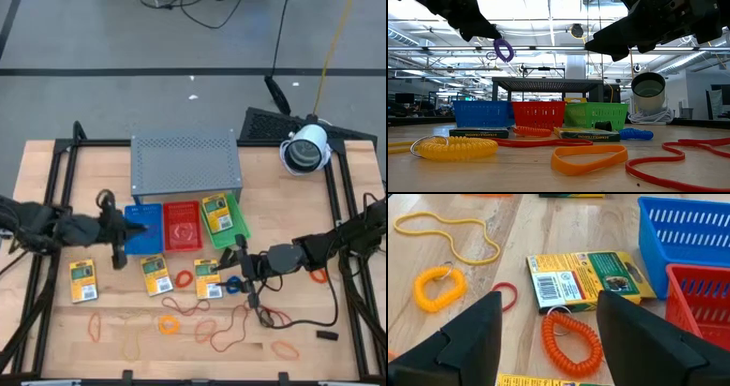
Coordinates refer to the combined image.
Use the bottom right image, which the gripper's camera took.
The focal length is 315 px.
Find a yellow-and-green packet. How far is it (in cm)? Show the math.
Location: (588, 276)
Edge pixels: (532, 283), (644, 278)
Size in pixels = √((644 − 532)² + (283 − 278)²) = 112 px
Physical size ≈ 11.3 cm
Depth = focal length × physical size / size in pixels = 315 × 11.3 / 112 = 31.8 cm
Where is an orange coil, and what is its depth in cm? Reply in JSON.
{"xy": [572, 342], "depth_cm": 26.0}
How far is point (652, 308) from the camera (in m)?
0.292
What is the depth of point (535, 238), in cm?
37.7
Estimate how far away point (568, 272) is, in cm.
31.3
